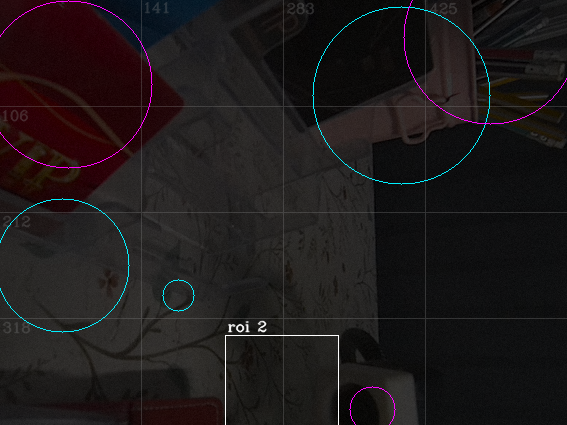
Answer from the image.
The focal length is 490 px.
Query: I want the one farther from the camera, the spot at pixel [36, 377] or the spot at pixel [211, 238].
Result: the spot at pixel [211, 238]
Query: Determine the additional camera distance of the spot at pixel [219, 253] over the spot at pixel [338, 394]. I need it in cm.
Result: 4.4cm
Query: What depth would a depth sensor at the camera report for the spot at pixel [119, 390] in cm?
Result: 16.0cm
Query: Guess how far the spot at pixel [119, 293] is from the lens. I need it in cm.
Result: 16.8cm
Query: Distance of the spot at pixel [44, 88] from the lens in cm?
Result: 10.0cm
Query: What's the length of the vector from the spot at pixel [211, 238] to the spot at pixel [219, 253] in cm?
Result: 1.0cm
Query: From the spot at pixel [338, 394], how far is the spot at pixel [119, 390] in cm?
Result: 9.2cm
